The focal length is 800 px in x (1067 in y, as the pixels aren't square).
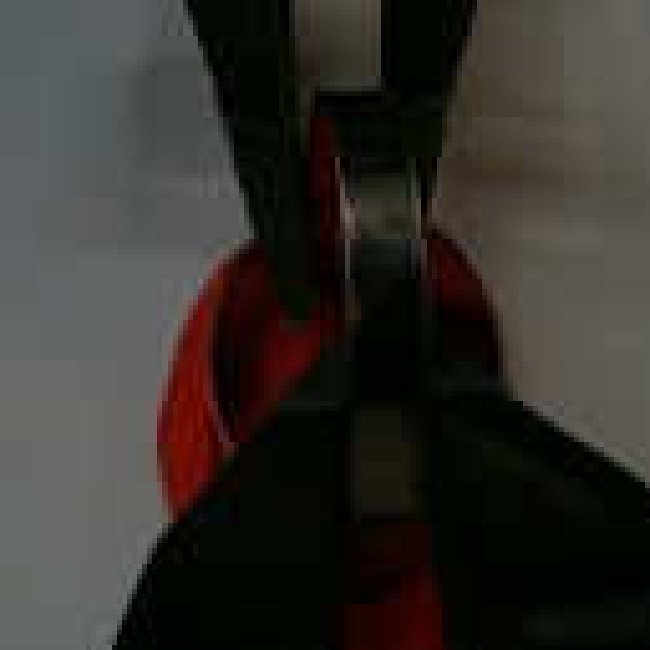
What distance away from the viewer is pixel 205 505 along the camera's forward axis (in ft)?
0.324

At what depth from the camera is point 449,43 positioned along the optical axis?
14.7 centimetres

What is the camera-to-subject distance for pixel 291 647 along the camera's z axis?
0.242 feet

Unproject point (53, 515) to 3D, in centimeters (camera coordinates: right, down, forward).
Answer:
(-5.7, 3.0, 17.0)

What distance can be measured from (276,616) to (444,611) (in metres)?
0.050

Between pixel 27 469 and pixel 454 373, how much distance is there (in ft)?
0.329

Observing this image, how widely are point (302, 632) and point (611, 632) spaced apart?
0.094ft

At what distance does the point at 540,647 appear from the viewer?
73 millimetres

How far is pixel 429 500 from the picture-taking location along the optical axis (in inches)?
4.68

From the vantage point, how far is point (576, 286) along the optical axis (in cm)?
19.0

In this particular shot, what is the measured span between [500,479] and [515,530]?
0.036 ft

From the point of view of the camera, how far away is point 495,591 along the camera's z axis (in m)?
0.085

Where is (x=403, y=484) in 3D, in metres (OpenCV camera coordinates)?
(0.012, 0.018, 0.121)

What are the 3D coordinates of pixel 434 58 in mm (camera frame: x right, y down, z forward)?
(21, -38, 148)

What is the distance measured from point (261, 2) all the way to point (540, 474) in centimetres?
8.1

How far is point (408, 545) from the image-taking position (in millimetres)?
137

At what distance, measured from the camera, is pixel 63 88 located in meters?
0.211

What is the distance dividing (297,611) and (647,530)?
0.038m
